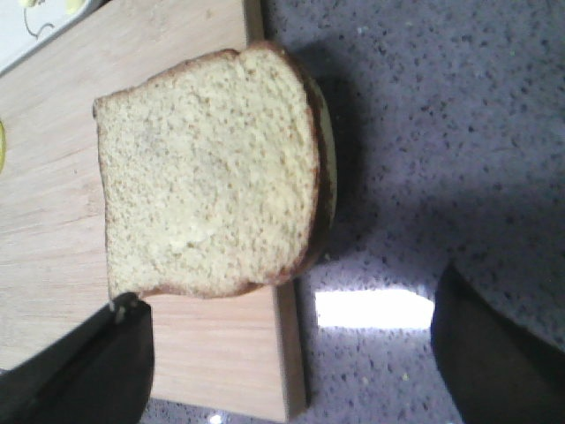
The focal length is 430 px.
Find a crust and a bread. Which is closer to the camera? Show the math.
Crust: at (322, 149), depth ≈ 17.2 cm
Bread: at (216, 155), depth ≈ 20.0 cm
Comparison: 17.2 < 20.0
Answer: crust
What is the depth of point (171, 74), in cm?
21.8
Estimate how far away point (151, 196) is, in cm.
22.9
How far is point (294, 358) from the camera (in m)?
0.20
